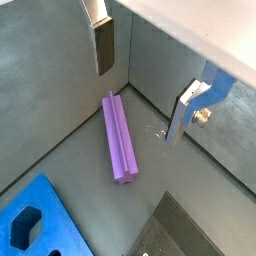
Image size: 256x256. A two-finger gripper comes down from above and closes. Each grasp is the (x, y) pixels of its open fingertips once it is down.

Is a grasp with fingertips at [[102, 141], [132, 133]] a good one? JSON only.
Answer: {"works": true}

